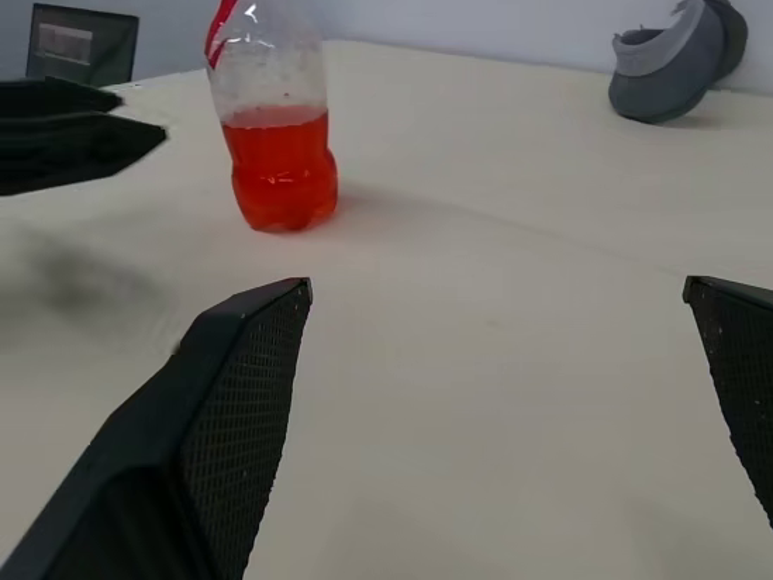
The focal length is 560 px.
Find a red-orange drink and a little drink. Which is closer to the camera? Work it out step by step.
Red-orange drink: pixel (283, 172), depth ~ 31.5 cm
Little drink: pixel (264, 52), depth ~ 28.1 cm
Compare the depths: 28.1 < 31.5
Closer: little drink
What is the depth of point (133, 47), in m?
0.785
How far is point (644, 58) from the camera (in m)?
0.485
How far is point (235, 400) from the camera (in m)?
0.068
